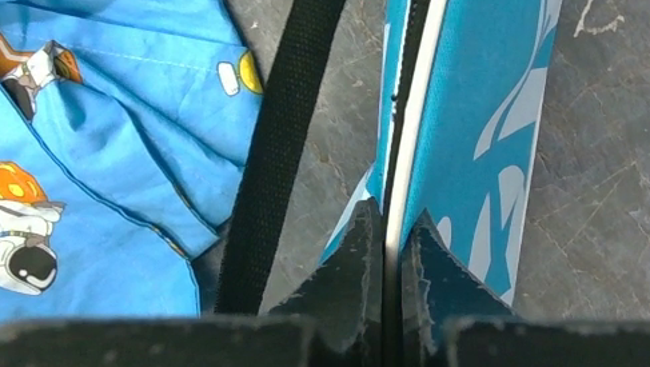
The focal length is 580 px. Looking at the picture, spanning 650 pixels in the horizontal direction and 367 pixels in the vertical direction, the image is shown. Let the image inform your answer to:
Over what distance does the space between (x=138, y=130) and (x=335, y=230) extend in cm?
10.7

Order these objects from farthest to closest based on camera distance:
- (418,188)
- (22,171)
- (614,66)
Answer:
(22,171) → (614,66) → (418,188)

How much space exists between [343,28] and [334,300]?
0.710 ft

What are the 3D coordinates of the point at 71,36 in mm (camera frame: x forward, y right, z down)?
(285, -119, -70)

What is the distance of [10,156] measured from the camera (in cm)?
28.8

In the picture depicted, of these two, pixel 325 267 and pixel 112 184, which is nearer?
pixel 325 267

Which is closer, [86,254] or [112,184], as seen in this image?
[112,184]

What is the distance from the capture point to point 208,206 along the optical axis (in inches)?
11.79

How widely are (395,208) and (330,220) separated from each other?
205 mm

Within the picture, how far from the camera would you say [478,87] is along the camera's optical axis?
12.5cm

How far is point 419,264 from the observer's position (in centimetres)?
9.7

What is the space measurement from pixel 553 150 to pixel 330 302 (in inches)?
9.33

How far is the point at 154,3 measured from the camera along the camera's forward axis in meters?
0.278

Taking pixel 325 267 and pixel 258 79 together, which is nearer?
pixel 325 267

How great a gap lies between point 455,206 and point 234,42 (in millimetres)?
179

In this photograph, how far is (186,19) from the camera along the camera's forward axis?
27.8 cm

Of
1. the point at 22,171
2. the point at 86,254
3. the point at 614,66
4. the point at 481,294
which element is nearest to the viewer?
the point at 481,294

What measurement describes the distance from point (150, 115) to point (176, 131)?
14mm

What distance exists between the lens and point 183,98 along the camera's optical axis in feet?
0.938

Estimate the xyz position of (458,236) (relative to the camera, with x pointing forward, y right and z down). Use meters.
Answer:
(0.138, 0.033, 0.013)

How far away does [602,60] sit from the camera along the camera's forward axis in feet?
0.880

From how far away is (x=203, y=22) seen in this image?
277 mm

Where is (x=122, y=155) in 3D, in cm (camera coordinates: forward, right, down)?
(28.0, -9.2, -1.3)
